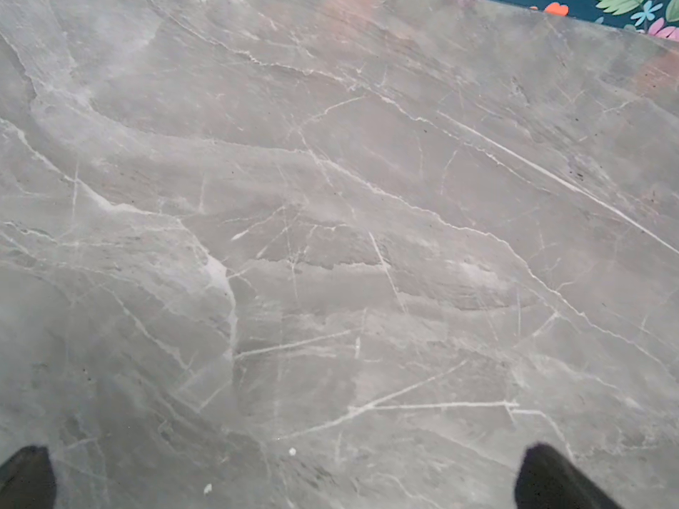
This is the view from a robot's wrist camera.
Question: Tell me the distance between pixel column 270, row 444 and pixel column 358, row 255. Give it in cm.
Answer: 11.2 cm

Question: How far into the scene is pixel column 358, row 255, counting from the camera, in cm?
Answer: 29.1 cm

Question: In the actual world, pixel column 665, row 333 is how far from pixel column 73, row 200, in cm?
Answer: 38.1 cm

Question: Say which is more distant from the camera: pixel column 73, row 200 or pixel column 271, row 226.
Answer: pixel column 271, row 226

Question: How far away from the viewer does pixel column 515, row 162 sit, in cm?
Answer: 38.8 cm

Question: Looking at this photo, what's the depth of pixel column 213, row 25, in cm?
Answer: 34.2 cm

